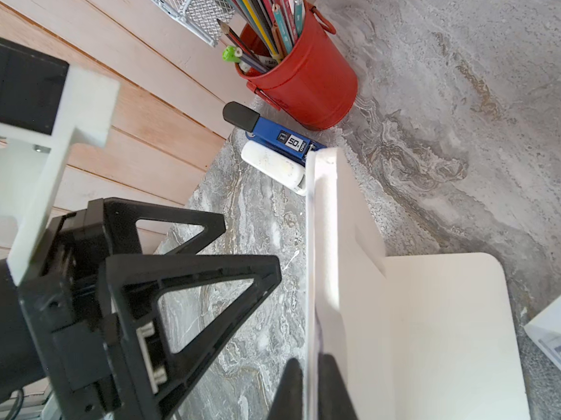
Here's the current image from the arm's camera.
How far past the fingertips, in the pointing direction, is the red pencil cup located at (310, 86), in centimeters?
28.8cm forward.
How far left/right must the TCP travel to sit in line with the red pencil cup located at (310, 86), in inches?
Probably 0.4in left.
